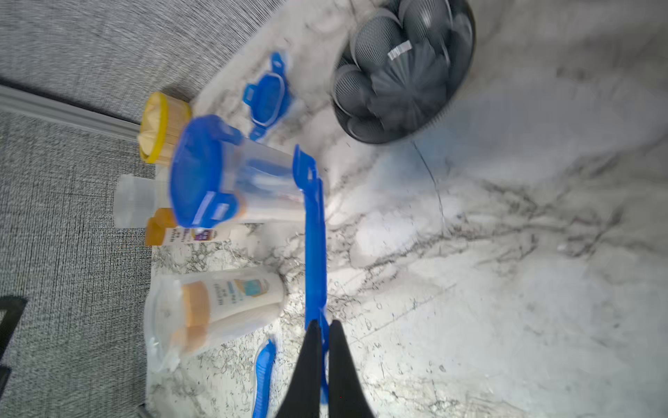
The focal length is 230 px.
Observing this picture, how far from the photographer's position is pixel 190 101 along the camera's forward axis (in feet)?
1.91

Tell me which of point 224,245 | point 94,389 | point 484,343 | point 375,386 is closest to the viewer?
point 484,343

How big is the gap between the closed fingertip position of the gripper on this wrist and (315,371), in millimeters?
28

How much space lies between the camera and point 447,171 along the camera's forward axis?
200 millimetres

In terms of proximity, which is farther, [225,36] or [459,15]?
[225,36]

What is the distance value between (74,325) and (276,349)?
25.03 inches

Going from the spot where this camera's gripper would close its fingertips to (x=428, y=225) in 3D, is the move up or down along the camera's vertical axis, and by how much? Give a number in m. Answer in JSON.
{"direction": "up", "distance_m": 0.032}

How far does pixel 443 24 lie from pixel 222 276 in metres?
0.31

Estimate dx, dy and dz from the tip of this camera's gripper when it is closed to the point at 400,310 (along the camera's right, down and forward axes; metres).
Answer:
(0.068, 0.043, 0.121)

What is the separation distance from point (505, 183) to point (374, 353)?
18.2 centimetres

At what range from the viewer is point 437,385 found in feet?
0.63

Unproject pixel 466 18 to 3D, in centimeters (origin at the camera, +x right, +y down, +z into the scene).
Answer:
(9.3, -11.3, 15.4)

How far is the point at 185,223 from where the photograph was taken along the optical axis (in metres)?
0.19

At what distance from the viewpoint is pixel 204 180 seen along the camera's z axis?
0.17m

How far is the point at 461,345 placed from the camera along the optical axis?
0.603 ft

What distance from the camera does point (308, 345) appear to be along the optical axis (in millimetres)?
78

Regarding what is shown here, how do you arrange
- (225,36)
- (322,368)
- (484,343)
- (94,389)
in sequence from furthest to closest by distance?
(94,389)
(225,36)
(484,343)
(322,368)

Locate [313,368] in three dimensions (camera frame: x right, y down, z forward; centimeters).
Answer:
(-0.4, 4.5, 6.9)

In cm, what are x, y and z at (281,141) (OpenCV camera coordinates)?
(-6.5, -8.4, 34.5)

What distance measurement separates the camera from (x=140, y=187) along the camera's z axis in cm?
37.9

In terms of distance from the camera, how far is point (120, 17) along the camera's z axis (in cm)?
43.1

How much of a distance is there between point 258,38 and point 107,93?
1.645 feet

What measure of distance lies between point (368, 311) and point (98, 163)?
855mm

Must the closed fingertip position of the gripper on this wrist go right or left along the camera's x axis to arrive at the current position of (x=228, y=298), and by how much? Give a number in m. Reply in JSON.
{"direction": "left", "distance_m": 0.107}

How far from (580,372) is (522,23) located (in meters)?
0.23

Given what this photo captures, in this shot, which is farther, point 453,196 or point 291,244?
point 291,244

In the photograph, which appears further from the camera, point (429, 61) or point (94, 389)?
point (94, 389)
